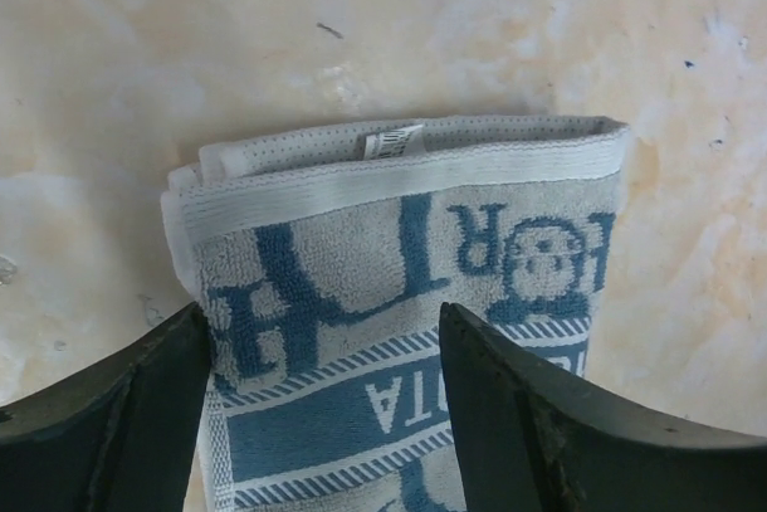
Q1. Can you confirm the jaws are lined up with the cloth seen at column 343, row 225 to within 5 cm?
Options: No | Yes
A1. Yes

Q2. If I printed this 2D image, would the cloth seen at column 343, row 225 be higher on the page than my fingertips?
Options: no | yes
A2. yes

